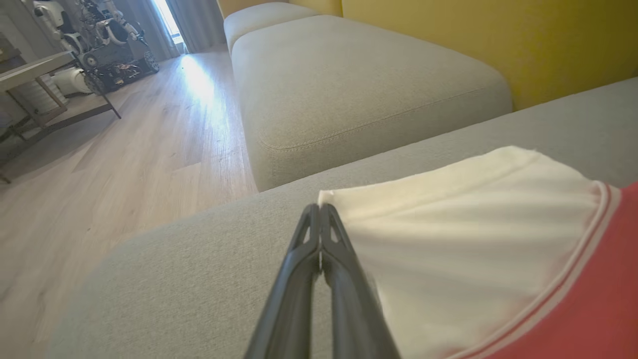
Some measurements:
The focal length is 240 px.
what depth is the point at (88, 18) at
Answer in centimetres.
Roughly 216.6 centimetres from the viewpoint.
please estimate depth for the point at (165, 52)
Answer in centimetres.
The depth is 280.5 centimetres.
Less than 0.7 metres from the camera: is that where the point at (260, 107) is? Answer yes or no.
yes
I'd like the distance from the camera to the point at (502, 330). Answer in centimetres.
Somewhere near 14.5 centimetres.
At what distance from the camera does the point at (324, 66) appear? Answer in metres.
That's 0.590 metres.
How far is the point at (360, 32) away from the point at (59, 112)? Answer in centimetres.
About 278.2 centimetres apart.
